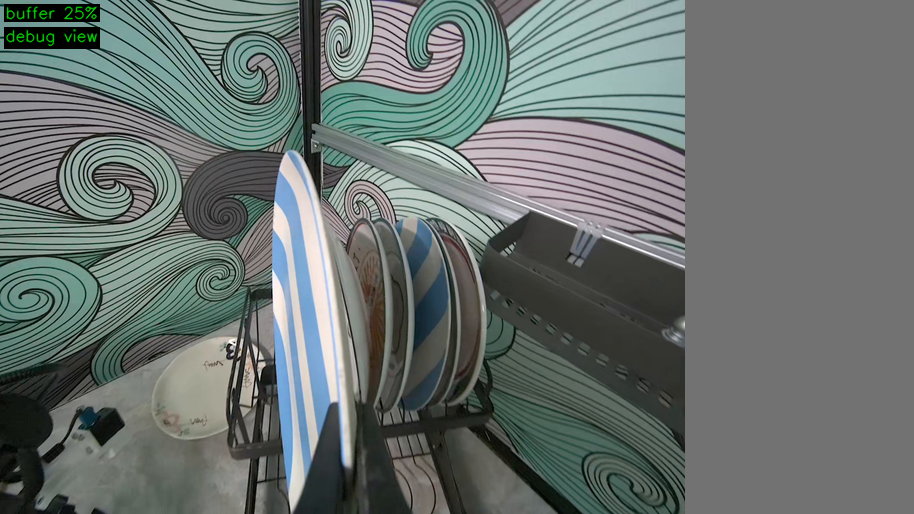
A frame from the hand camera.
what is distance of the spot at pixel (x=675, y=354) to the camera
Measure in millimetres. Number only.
190
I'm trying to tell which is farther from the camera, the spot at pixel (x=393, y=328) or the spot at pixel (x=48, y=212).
spot at pixel (x=48, y=212)
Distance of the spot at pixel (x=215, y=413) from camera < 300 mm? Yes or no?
no
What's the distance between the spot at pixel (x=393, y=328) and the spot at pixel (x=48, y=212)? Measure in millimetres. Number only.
549
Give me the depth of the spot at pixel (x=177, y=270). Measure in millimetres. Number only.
624
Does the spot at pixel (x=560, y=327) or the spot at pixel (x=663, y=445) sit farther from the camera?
spot at pixel (x=663, y=445)
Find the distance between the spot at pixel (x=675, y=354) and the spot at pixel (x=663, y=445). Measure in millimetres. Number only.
279
